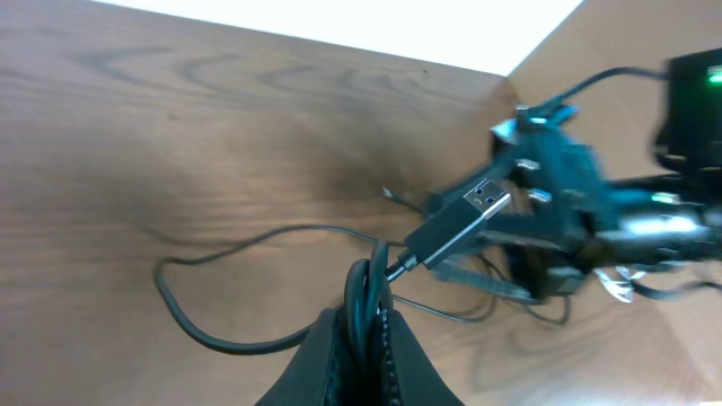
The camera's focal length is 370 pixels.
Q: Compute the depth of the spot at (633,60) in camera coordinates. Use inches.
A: Close to 29.3 inches.
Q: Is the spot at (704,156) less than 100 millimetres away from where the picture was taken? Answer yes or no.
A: No
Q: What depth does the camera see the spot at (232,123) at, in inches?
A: 17.3 inches from the camera.
